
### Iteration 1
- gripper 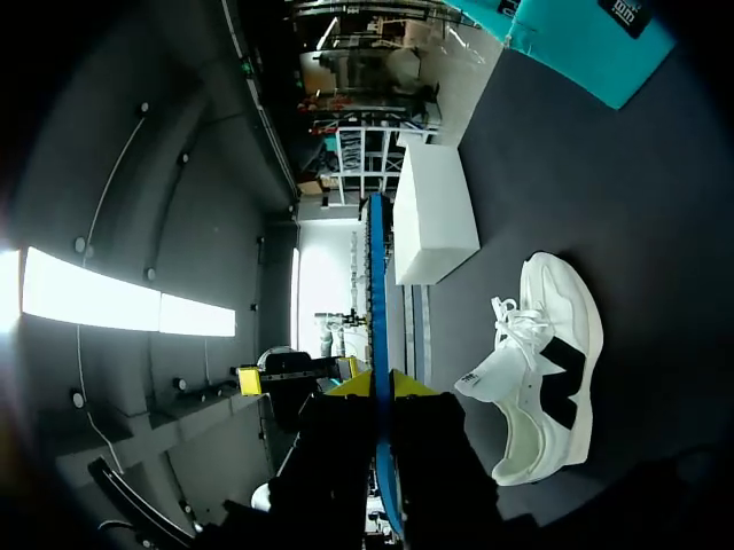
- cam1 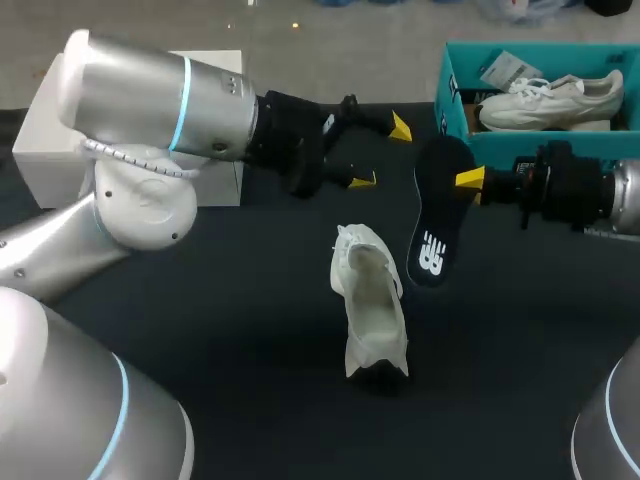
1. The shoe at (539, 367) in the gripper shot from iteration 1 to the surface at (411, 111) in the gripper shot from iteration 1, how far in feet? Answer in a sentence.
They're about 11.5 ft apart.

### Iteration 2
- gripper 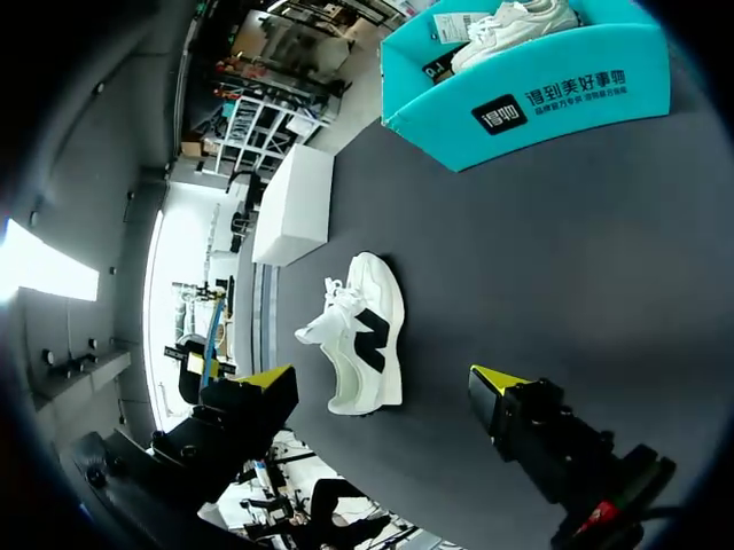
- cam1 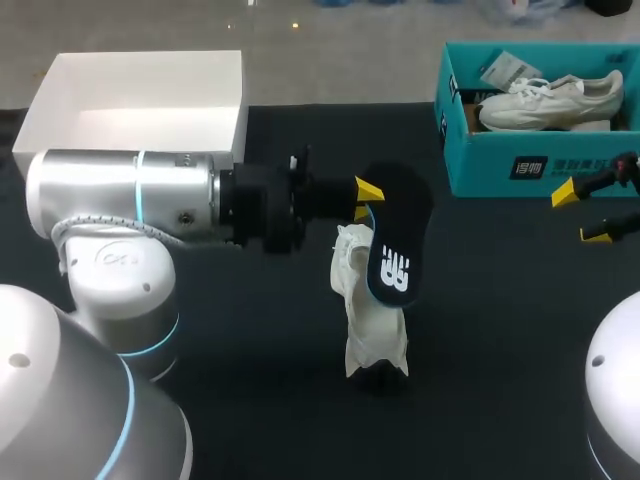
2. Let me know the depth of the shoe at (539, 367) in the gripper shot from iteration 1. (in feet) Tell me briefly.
Maybe 0.7 ft.
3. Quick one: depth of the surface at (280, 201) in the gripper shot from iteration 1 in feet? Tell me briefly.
Roughly 15.3 ft from the viewpoint.
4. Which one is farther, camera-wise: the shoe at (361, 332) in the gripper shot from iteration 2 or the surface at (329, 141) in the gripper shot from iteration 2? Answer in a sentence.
The surface at (329, 141) in the gripper shot from iteration 2 is more distant.
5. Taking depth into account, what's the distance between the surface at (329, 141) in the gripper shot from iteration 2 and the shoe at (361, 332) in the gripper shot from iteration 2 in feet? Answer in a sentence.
The distance is about 10.2 ft.
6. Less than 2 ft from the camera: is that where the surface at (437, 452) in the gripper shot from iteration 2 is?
Yes
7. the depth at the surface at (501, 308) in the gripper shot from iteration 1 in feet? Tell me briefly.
Roughly 0.9 ft from the viewpoint.
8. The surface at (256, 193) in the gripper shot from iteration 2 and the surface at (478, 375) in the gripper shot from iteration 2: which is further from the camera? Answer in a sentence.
That's the surface at (256, 193) in the gripper shot from iteration 2.
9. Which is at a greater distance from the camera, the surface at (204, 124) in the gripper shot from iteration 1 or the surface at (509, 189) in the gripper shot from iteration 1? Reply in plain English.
Probably the surface at (204, 124) in the gripper shot from iteration 1.
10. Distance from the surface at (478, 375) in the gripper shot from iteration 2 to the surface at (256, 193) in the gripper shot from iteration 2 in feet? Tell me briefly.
12.9 ft or so.
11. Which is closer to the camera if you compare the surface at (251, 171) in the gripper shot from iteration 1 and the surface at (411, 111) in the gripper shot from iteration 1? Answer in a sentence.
The surface at (411, 111) in the gripper shot from iteration 1 is nearer.
